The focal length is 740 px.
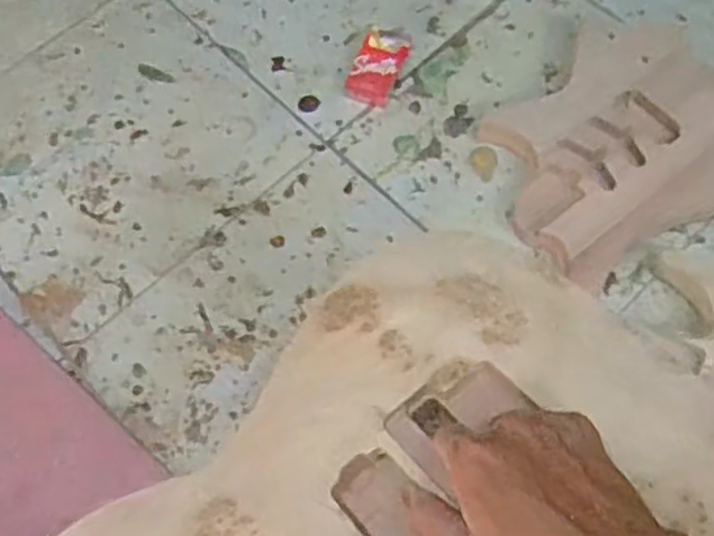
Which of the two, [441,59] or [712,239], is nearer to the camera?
[712,239]

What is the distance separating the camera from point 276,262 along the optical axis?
2.827 feet

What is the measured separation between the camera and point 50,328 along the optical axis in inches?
33.27

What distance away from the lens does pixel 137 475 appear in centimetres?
76.8

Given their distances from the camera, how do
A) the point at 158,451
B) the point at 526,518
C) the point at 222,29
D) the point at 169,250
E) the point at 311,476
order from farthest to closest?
the point at 222,29, the point at 169,250, the point at 158,451, the point at 311,476, the point at 526,518

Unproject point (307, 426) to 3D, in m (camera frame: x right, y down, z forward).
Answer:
(-0.029, 0.095, 0.439)

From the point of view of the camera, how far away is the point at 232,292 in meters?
0.851

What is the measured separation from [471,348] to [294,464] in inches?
5.02

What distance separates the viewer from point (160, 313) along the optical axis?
33.39 inches

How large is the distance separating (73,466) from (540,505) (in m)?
0.577

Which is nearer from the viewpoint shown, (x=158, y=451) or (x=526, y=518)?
(x=526, y=518)

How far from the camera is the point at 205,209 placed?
90.0cm

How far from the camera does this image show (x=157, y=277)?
0.868 metres

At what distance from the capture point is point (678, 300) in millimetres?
797

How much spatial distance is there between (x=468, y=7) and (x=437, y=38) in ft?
0.218

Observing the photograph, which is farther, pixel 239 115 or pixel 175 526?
pixel 239 115

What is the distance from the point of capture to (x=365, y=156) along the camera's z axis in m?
0.915

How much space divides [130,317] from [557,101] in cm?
57.4

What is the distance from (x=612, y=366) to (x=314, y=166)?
553mm

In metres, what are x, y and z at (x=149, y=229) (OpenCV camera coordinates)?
(-0.251, -0.047, 0.893)

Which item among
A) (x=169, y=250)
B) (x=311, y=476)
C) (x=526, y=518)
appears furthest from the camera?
(x=169, y=250)

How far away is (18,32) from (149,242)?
0.389 m

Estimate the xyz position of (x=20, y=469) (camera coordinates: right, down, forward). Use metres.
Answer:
(-0.349, 0.209, 0.763)
